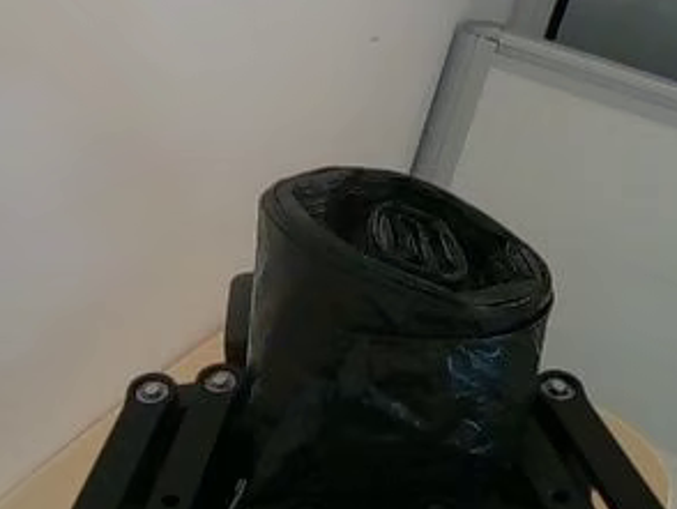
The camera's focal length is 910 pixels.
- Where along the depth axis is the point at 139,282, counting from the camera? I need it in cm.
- about 40.5 cm
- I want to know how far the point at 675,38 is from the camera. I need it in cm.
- about 120.1 cm
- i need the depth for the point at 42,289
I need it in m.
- about 0.328 m
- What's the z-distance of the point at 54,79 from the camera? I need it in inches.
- about 11.2 in
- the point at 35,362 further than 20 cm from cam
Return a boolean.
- true
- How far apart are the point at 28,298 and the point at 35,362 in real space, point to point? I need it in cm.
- about 3.5 cm
